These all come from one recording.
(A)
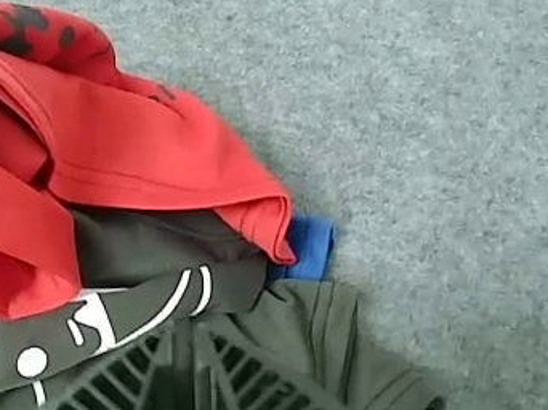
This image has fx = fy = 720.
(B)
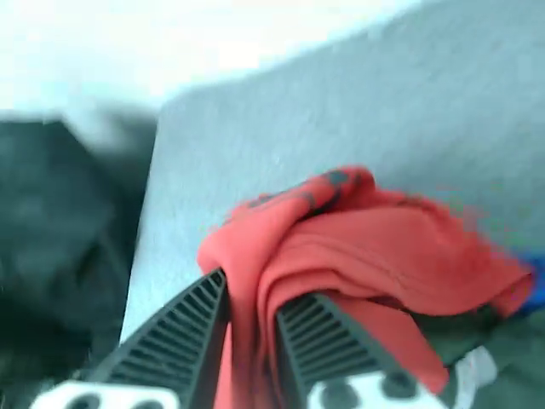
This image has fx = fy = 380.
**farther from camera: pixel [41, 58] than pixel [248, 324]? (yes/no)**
Yes.

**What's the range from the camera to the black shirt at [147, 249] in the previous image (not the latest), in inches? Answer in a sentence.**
I'd estimate 11.2 in.

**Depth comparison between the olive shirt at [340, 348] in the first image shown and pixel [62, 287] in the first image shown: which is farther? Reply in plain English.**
Farther: the olive shirt at [340, 348] in the first image shown

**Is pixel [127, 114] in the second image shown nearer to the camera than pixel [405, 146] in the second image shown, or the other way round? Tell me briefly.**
Should be pixel [405, 146] in the second image shown.

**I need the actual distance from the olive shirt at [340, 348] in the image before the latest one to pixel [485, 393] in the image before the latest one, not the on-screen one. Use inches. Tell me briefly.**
Looks like 3.0 in.

